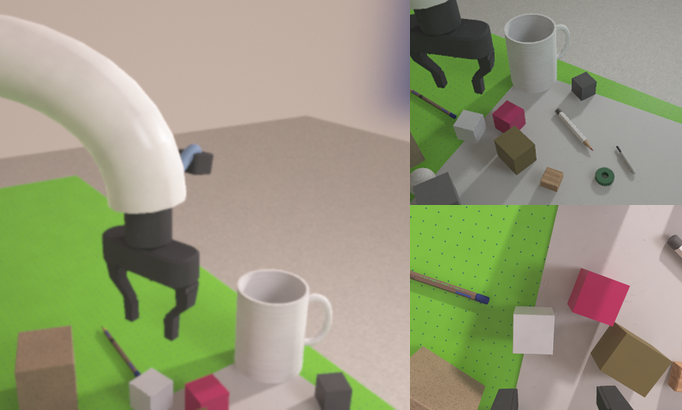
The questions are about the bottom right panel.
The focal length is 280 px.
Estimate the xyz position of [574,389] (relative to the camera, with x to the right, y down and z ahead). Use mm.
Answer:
(30, 86, 295)

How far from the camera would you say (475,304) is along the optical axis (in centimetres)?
27.3

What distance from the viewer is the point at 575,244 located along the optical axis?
26.4 centimetres

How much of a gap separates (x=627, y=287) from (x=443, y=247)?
0.173 m

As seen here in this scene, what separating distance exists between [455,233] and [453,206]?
24mm

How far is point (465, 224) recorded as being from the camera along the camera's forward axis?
257mm

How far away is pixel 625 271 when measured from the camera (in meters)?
0.272

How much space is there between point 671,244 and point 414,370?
25.6 centimetres

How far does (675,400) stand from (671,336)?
0.235 feet

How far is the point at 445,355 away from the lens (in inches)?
11.11

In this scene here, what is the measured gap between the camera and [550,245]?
26.3 centimetres

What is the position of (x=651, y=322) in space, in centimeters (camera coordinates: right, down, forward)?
(10.6, 1.5, 28.4)

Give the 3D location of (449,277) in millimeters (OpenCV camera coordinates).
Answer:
(-94, -29, 266)

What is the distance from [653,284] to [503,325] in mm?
152

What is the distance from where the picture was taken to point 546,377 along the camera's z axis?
0.953 feet

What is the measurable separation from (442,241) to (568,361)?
0.562 feet

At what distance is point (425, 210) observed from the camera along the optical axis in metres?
0.253

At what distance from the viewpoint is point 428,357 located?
267 millimetres
